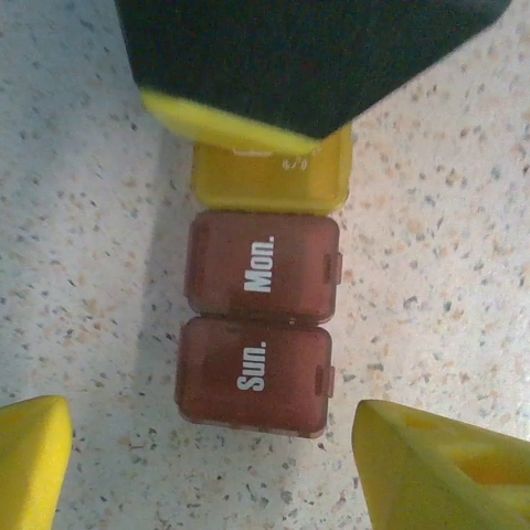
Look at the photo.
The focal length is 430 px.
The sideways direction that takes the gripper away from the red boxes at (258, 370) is left.
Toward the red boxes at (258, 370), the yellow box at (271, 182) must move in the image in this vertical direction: down.
